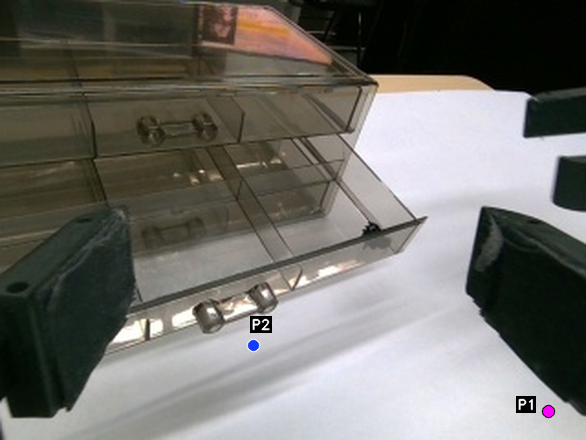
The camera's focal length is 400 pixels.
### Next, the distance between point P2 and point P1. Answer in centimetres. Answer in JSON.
{"value_cm": 16.3}

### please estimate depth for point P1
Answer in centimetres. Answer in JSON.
{"value_cm": 21.8}

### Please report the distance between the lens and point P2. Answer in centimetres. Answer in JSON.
{"value_cm": 20.4}

